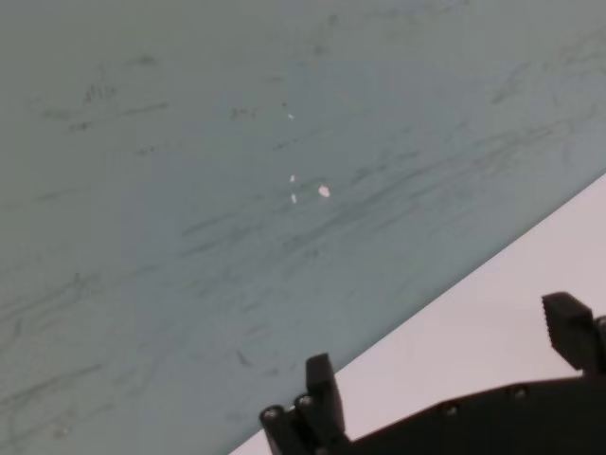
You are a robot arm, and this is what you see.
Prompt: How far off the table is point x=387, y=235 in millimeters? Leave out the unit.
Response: 68

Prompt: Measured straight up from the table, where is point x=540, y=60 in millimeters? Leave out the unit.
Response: 140

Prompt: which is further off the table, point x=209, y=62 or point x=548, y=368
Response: point x=209, y=62

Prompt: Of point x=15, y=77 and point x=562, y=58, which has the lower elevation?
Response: point x=562, y=58

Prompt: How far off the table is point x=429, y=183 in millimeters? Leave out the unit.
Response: 87

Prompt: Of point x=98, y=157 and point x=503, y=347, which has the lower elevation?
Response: point x=503, y=347

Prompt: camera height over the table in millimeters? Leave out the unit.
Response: 205

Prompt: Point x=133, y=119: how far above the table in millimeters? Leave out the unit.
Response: 210

